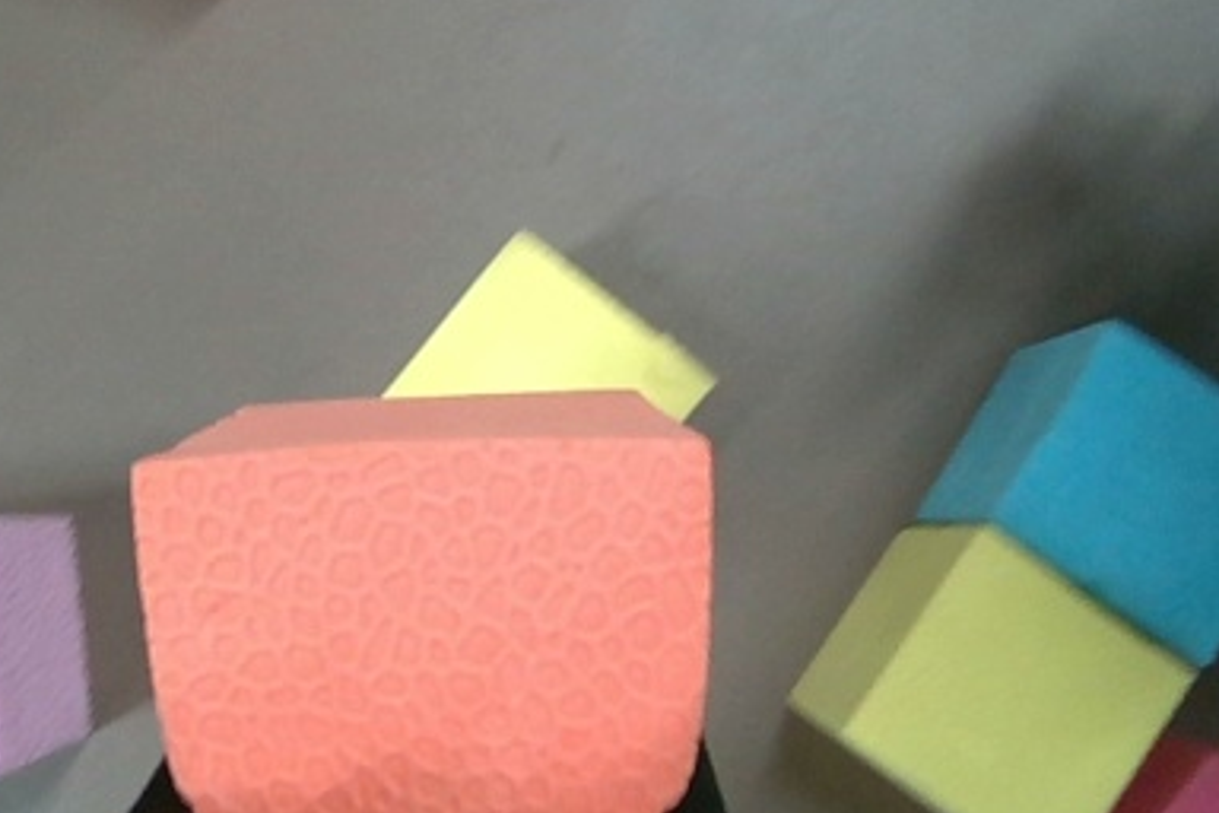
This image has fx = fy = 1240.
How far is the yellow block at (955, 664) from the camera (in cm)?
28.4
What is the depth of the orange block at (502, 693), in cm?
12.8
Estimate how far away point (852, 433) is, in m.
0.351
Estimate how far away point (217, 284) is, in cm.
35.6
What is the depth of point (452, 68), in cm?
36.5
